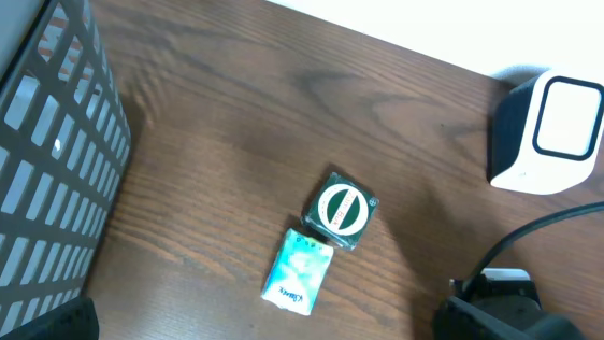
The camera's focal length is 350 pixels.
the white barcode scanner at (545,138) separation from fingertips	0.424 m
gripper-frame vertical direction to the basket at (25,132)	Up
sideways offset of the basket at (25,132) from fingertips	Left 0.112 m
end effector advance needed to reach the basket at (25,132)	0.090 m
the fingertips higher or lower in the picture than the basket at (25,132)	Lower
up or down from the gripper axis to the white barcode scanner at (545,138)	Down
